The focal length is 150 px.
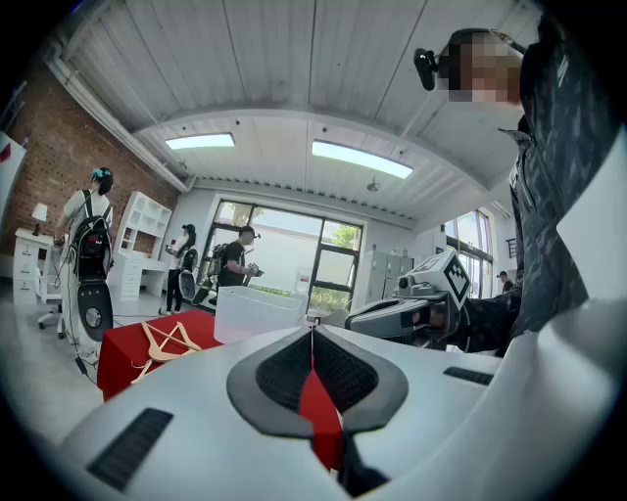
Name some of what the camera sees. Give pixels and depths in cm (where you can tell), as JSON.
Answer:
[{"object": "container", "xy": [260, 314], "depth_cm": 53.0}, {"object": "hangers", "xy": [166, 342]}]

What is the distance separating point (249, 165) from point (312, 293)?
2979 millimetres

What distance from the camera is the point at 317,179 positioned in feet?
8.737

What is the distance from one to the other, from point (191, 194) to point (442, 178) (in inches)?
212.81

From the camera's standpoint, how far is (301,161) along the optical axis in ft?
7.412

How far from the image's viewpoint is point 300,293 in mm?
2658

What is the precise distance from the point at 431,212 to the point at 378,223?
1.223 m

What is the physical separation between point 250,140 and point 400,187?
262.6cm

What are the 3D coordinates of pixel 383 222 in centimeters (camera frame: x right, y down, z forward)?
(165.3, -71.5, 335.6)

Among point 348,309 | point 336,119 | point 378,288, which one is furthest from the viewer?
point 348,309

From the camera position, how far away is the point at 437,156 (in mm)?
1282

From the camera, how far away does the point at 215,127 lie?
5.195 ft

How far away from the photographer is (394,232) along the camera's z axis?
3.343 meters

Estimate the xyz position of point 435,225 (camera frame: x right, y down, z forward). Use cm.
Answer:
(252.7, -56.2, 259.4)

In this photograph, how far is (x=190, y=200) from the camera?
3.062 metres

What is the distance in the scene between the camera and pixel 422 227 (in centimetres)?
302.4

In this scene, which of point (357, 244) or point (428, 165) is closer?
point (428, 165)

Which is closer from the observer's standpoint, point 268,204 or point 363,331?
point 363,331
